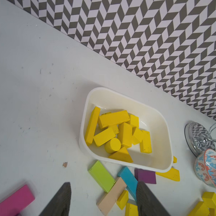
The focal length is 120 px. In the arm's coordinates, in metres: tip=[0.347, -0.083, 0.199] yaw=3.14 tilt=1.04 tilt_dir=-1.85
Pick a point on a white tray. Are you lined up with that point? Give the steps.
White tray: pixel (157, 147)
Going straight down, the gripper lands at: (59, 185)
Error right in the image ~ 0.265 m
Error up in the image ~ 0.091 m
Image right, in the arm's axes = (cos(yaw), sin(yaw)) = (cos(3.14), sin(3.14)) = (-1.000, 0.002)
Image up, in the arm's axes = (-sin(yaw), cos(yaw)) = (-0.002, -1.000)
Move = error right * image right + error up * image up = 0.265 * (-1.000, 0.002) + 0.091 * (-0.002, -1.000) = (-0.265, -0.090) m
Goal = tip + move = (0.347, -0.083) + (-0.265, -0.090) = (0.082, -0.173) m
Length of the move = sqrt((-0.265)**2 + (-0.090)**2) = 0.280 m
Lined up (within 0.02 m)? 0.280 >= 0.02, so no
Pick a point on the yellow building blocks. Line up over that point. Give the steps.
Yellow building blocks: pixel (113, 119)
Going straight down, the gripper lands at: (59, 185)
Error right in the image ~ 0.115 m
Error up in the image ~ 0.143 m
Image right, in the arm's axes = (cos(yaw), sin(yaw)) = (cos(3.14), sin(3.14)) = (-1.000, 0.002)
Image up, in the arm's axes = (-sin(yaw), cos(yaw)) = (-0.002, -1.000)
Move = error right * image right + error up * image up = 0.115 * (-1.000, 0.002) + 0.143 * (-0.002, -1.000) = (-0.115, -0.143) m
Goal = tip + move = (0.347, -0.083) + (-0.115, -0.143) = (0.232, -0.226) m
Length of the move = sqrt((-0.115)**2 + (-0.143)**2) = 0.184 m
Lined up already (within 0.02 m)? 0.184 >= 0.02, so no
